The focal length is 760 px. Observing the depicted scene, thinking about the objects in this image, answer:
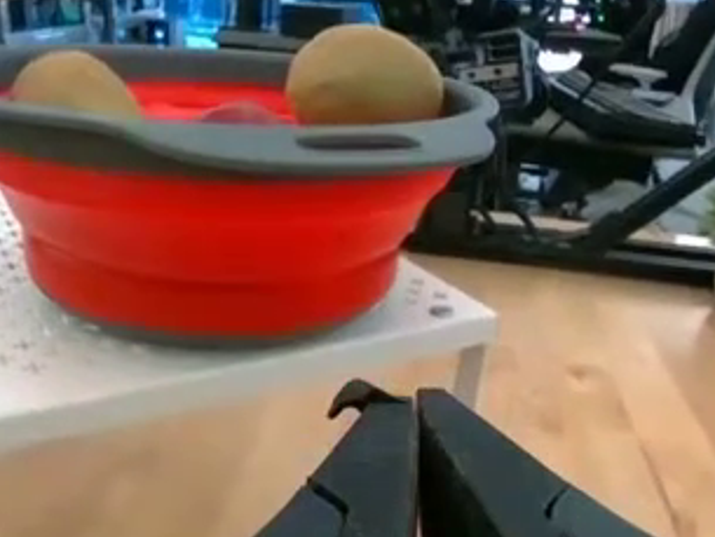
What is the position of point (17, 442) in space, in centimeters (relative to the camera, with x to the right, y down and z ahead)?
(-9.5, 4.9, 20.9)

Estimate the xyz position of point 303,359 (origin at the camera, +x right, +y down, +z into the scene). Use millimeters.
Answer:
(-18, 30, 252)

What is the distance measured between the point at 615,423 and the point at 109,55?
1.238 feet

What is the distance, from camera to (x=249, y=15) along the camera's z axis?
52.04 inches

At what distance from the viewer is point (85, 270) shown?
0.234 metres

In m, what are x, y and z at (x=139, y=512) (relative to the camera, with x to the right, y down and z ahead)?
(-0.108, 0.121, 0.371)

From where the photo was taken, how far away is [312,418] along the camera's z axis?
0.465 m

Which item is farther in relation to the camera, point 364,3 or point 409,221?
point 364,3

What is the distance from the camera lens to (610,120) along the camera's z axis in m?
1.081

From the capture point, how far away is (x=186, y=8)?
17.414 feet

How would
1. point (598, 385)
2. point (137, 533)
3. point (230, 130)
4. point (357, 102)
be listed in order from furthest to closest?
point (598, 385) > point (137, 533) > point (357, 102) > point (230, 130)

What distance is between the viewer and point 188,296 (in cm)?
22.8

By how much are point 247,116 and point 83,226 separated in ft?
0.241

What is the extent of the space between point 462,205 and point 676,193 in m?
0.202

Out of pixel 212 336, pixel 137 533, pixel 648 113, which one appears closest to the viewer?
pixel 212 336

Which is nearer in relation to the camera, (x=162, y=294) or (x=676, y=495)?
(x=162, y=294)

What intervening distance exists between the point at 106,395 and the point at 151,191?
0.066 metres

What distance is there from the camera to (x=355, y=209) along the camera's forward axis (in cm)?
21.1

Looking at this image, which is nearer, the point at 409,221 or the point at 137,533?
the point at 409,221

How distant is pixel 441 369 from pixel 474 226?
271mm

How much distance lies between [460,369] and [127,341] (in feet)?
0.449

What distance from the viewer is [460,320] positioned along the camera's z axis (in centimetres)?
29.4

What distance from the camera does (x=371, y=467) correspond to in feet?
0.256
